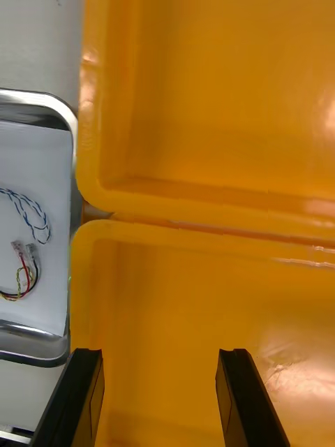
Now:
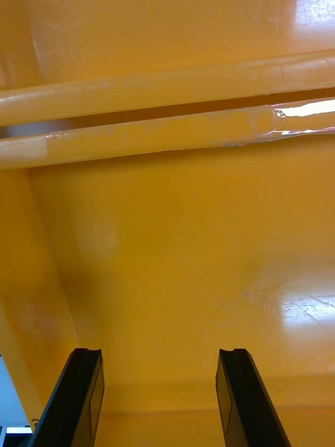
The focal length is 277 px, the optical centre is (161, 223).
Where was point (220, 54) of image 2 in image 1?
[290, 184]
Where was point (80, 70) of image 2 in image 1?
[184, 168]
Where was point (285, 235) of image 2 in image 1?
[307, 323]
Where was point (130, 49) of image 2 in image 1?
[225, 165]
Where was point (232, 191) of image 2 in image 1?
[273, 280]
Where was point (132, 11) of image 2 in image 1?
[234, 141]
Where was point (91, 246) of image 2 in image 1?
[150, 295]
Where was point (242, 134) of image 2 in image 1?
[302, 260]
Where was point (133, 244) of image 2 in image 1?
[184, 301]
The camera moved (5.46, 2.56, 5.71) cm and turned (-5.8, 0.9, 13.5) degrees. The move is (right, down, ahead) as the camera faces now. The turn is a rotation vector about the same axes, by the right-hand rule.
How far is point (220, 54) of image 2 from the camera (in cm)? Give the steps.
In image 1: (290, 184)
Lens distortion: small
Corrected for the turn = (290, 184) rotated by (5.8, -0.9, -13.5) degrees = (272, 126)
Shift in y = 126 − 54 = 72 px
Pixels from centre = 126 − 223 = -97 px
Depth = (focal length × move down − pixels from centre × move ahead) ÷ shift = (277 × 2.56 − (-97) × 5.71) ÷ 72 = (709.12 − (-553.87)) ÷ 72 = 1262.99 ÷ 72 = 17.5 cm
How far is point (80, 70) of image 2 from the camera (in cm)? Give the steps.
In image 1: (184, 168)
Lens distortion: small
Corrected for the turn = (184, 168) rotated by (5.8, -0.9, -13.5) degrees = (163, 135)
Shift in x = 163 − 80 = 83 px
Pixels from centre = 163 − 161 = 2 px
Depth = (focal length × move right − pixels from centre × move ahead) ÷ shift = (277 × 5.46 − 2 × 5.71) ÷ 83 = (1512.42 − 11.42) ÷ 83 = 1501 ÷ 83 = 18.1 cm
